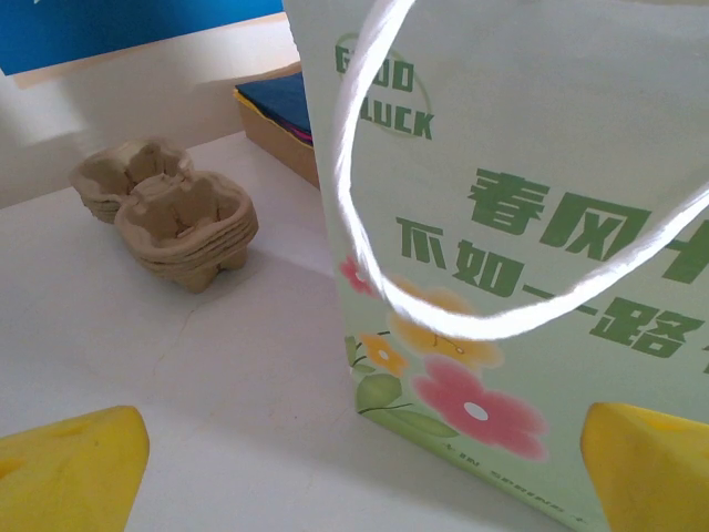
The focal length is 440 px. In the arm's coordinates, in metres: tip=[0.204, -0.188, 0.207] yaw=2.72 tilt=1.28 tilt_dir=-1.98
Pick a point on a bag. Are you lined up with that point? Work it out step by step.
Bag: at (533, 133)
Spot straight below the gripper: below the image
Gap right in the image ≈ 0.042 m
Gap up in the image ≈ 0.051 m
Image right, in the arm's axes = (cos(yaw), sin(yaw)) = (cos(2.72), sin(2.72)) = (-0.912, 0.409)
Image up, in the arm's axes = (-sin(yaw), cos(yaw)) = (-0.409, -0.912)
Move = gap right × image right + gap up × image up = 0.042 × (-0.912, 0.409) + 0.051 × (-0.409, -0.912) = (-0.059, -0.029) m
New position = tip + move = (0.204, -0.188) + (-0.059, -0.029) = (0.145, -0.217) m
Distance to move = √((-0.059)² + (-0.029)²) = 0.066 m
Lined up (within 0.02 m)? 0.066 ≥ 0.02, so no
